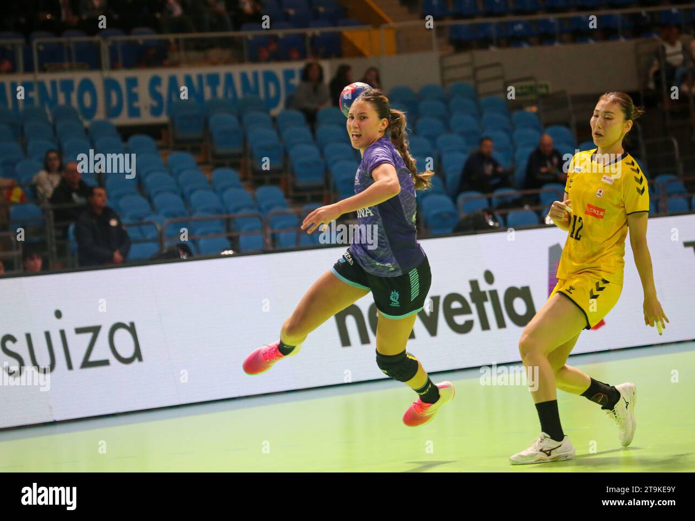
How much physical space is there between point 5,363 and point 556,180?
902 cm

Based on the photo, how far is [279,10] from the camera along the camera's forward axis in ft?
60.6

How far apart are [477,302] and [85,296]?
4.01 metres

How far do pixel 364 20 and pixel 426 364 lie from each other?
12.1 m

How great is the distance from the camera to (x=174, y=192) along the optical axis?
13276 mm

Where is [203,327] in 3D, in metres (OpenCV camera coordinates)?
(-1.37, 0.63, 8.78)

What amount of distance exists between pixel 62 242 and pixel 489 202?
20.7ft

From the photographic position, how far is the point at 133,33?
640 inches

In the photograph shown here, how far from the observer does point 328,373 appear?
916 cm

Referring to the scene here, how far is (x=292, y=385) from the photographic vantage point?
9.03 meters

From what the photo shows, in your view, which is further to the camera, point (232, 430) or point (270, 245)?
point (270, 245)

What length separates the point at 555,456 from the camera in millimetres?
5280

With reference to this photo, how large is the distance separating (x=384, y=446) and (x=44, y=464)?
91.3 inches

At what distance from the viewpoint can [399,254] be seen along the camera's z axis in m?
5.62

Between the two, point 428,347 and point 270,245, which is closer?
point 428,347

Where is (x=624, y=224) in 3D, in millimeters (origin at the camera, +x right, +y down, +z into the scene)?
(1659, -213, 5526)

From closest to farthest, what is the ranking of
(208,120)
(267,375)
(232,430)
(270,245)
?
(232,430) → (267,375) → (270,245) → (208,120)

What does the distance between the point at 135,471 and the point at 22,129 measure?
9.64 meters

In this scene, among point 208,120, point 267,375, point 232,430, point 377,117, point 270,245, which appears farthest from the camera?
point 208,120

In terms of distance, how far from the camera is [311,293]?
5.75 metres

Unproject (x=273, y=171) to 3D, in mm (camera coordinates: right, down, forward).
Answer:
(-1171, -1418, 14712)

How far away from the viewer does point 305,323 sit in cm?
572

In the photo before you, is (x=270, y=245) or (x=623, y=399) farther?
(x=270, y=245)
